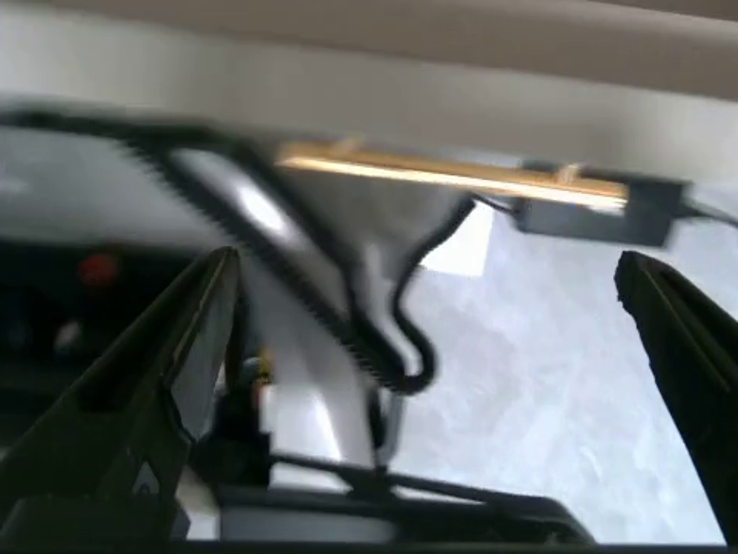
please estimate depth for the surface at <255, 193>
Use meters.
0.438
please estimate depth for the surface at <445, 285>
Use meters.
0.724
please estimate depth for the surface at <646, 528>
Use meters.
0.871
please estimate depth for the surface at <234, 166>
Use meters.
0.427
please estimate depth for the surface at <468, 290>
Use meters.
0.712
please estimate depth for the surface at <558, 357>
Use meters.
0.725
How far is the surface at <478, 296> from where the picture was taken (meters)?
0.708
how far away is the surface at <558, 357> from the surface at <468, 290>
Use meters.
0.171
